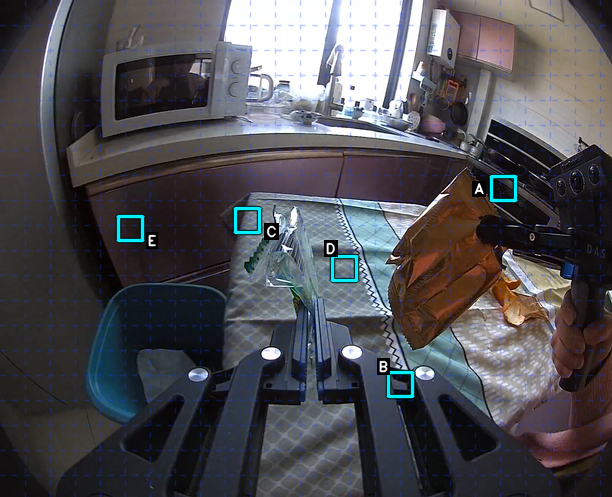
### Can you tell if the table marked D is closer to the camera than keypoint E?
yep

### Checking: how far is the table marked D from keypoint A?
1752 mm

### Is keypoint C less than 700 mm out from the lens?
yep

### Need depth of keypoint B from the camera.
67 mm

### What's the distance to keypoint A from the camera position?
1252 mm

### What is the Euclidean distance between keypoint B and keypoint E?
568 mm

